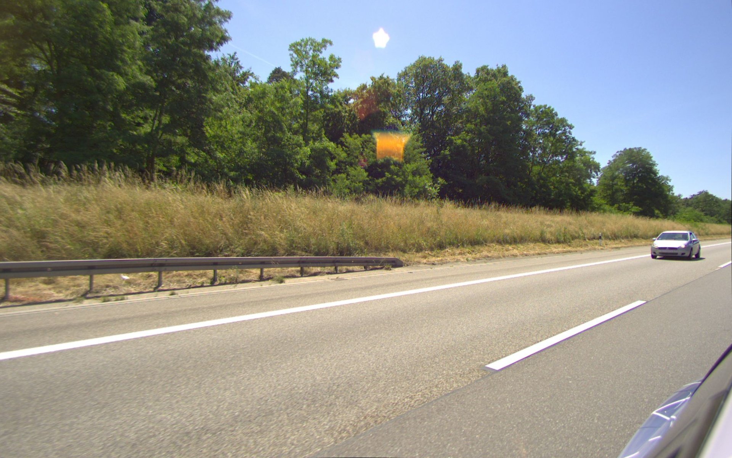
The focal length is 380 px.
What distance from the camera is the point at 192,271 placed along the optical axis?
9919 millimetres

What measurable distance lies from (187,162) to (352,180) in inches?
559

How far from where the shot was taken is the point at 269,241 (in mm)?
12993

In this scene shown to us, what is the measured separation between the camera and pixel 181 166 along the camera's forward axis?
22.6 meters

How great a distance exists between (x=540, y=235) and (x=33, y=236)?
26.5 m

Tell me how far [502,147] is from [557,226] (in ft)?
58.6

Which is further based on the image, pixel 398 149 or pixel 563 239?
pixel 398 149

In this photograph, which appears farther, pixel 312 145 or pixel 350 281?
pixel 312 145

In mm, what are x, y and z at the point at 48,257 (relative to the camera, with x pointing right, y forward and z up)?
(-7410, 8975, -758)

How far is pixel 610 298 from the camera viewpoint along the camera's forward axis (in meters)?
7.97

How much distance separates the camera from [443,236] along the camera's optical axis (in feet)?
62.2

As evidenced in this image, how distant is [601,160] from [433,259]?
195 feet

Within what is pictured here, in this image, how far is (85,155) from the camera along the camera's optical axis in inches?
639

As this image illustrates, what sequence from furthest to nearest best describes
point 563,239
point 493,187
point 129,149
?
point 493,187 > point 563,239 > point 129,149

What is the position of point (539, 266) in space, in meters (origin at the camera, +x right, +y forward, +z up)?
(7.05, 14.97, -1.58)

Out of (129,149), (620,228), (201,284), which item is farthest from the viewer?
(620,228)

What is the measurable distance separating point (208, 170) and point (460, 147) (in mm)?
30112

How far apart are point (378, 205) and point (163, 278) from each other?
10967mm

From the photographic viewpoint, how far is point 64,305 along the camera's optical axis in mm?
7111

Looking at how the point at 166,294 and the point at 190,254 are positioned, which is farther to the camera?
the point at 190,254

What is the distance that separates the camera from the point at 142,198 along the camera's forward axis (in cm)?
1109

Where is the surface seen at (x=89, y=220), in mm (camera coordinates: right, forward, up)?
(-7079, 9845, 97)

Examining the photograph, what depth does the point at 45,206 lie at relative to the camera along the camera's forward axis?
9708 millimetres
